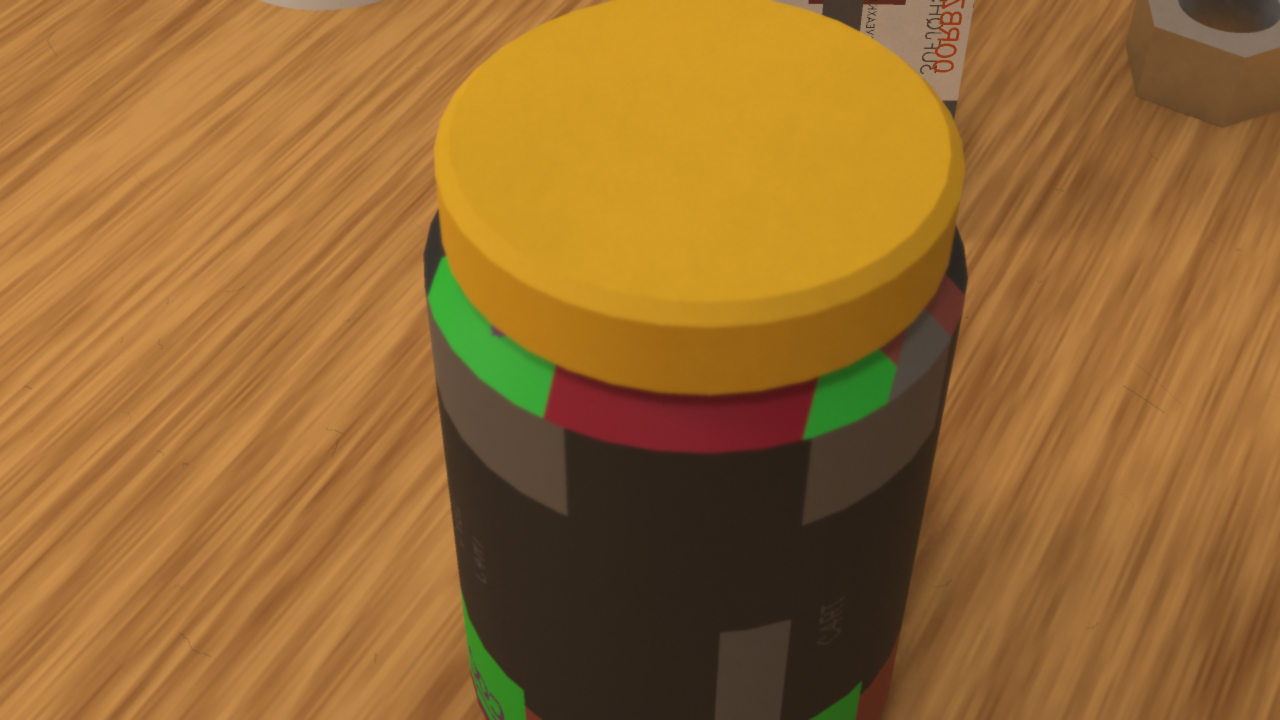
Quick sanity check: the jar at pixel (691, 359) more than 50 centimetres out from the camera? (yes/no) No.
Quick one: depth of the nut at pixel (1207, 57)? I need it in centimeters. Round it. Approximately 39 centimetres.
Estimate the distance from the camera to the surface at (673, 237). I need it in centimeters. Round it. Approximately 20 centimetres.
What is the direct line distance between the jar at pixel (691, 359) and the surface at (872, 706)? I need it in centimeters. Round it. Approximately 10 centimetres.
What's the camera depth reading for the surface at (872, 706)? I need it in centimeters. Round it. Approximately 27 centimetres.
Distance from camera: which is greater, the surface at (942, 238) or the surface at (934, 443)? The surface at (934, 443).
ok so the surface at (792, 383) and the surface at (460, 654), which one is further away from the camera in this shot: The surface at (460, 654).
